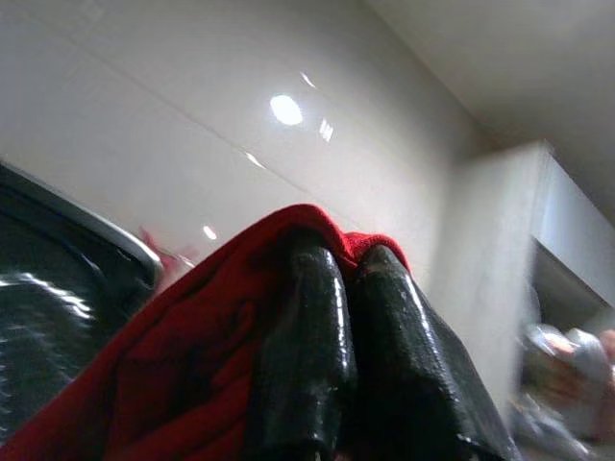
Looking at this photo, what's the depth of the spot at 84,93? No need to be exact. Spell it out.
Answer:
seventy-seven centimetres
Give the depth of the spot at 86,95 relative to the camera. No need to be exact. Spell it out.
Answer:
seventy-seven centimetres
What's the camera's distance to the spot at 174,44? No need to be exact. Spell it out.
Answer:
eighty-five centimetres
Can you tell how far the spot at 204,149 is from the camera? No need to be exact. Spell it out.
Answer:
eighty-five centimetres
